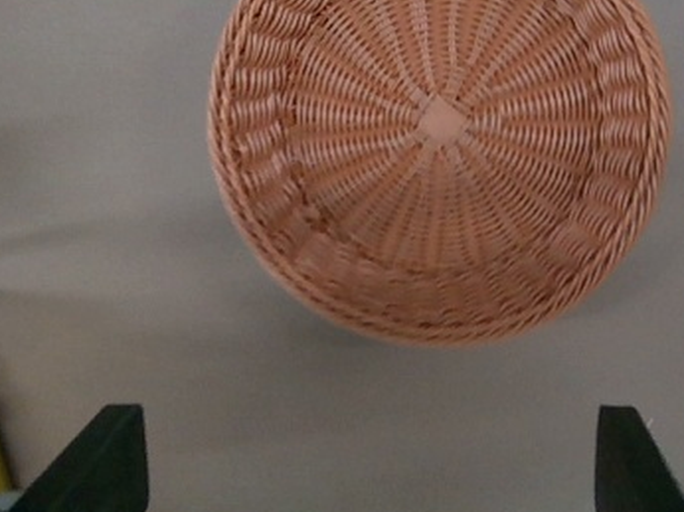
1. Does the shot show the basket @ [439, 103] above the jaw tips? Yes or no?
Yes
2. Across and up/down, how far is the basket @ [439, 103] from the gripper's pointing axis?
Right: 1.8 cm; up: 3.8 cm
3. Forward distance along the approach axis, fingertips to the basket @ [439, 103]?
~37.4 cm
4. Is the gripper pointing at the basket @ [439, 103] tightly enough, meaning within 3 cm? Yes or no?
No
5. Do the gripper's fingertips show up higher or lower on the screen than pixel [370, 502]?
Higher
